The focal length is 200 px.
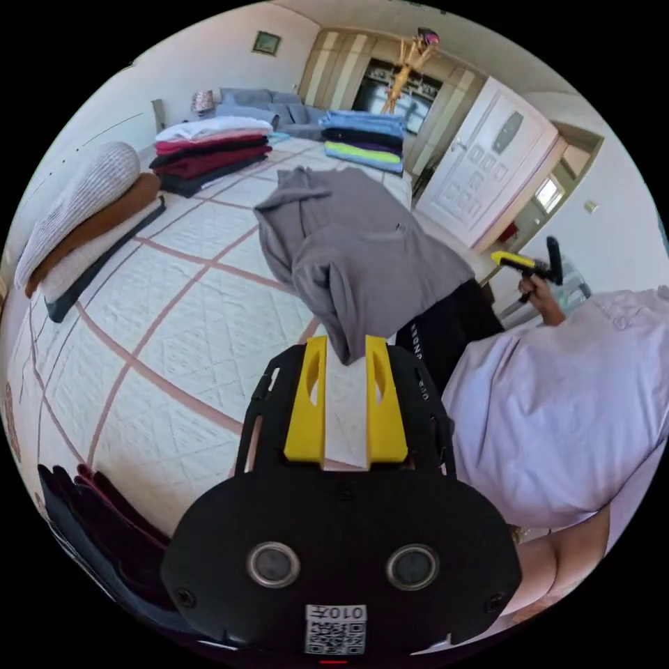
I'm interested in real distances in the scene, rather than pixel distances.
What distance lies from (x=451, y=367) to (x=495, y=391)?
0.352 feet

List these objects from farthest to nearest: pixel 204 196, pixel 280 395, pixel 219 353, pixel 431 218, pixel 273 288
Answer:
pixel 431 218 > pixel 204 196 > pixel 273 288 > pixel 219 353 > pixel 280 395

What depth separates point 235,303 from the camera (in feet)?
0.785

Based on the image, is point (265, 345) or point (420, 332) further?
point (420, 332)

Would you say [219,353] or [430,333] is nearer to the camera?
[219,353]

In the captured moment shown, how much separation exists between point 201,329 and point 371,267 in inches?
11.60

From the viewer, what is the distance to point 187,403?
0.562 feet

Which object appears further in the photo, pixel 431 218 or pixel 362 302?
pixel 431 218

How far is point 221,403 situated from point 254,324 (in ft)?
0.341

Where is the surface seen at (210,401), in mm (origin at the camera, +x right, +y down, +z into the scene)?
(-135, 65, 179)

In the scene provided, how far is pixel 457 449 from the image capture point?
0.797 ft

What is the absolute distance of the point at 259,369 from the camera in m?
0.211

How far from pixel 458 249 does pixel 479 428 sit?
2.367m

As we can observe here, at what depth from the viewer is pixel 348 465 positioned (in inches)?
8.00

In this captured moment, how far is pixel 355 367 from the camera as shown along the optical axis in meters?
0.253

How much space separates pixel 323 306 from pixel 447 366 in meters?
0.266

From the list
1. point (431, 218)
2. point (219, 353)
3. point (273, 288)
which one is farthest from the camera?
point (431, 218)

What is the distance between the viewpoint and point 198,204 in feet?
1.057

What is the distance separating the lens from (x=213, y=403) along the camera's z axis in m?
0.180

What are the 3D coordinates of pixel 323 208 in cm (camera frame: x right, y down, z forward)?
(-3.0, -30.7, 39.2)

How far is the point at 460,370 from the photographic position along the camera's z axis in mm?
303

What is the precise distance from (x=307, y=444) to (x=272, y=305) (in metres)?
0.219

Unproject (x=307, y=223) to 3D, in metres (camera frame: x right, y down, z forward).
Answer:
(-0.058, -0.239, 0.353)
